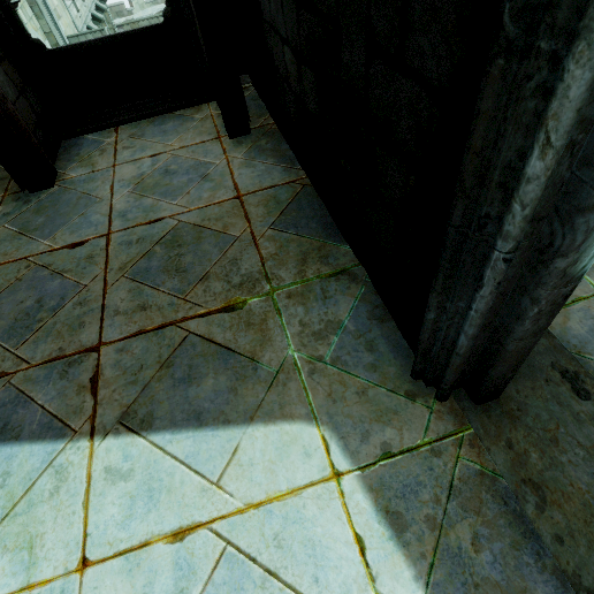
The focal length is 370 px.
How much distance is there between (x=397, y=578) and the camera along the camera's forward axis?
1597 mm

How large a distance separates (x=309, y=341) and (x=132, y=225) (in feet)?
6.63

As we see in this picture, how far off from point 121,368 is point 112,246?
4.07 ft

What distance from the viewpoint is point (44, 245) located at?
318 cm

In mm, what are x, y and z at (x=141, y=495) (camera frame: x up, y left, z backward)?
(-968, 777, -1876)

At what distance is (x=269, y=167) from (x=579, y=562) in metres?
3.32

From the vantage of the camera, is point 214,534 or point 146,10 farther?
point 146,10

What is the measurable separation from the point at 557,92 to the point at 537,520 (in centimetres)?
164

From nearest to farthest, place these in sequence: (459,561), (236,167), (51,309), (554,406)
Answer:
(459,561)
(554,406)
(51,309)
(236,167)

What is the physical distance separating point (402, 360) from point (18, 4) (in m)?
19.0

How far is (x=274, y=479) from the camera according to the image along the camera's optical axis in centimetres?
186

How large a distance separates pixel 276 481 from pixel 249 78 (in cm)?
496

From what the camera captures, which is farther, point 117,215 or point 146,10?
point 146,10

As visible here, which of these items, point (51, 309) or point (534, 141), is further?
point (51, 309)

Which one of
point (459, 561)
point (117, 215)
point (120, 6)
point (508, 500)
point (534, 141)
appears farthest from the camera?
point (120, 6)

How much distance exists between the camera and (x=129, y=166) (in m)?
3.86

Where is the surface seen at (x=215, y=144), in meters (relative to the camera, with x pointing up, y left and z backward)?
(1.71, 0.91, -3.93)

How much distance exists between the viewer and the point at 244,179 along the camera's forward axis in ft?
11.3

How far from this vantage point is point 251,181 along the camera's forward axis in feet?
11.2

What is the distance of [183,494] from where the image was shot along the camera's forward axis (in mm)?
1860

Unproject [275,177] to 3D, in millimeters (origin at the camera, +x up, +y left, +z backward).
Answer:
(1144, 212, -3408)

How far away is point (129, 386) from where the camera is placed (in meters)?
2.25

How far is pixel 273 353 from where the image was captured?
227 centimetres
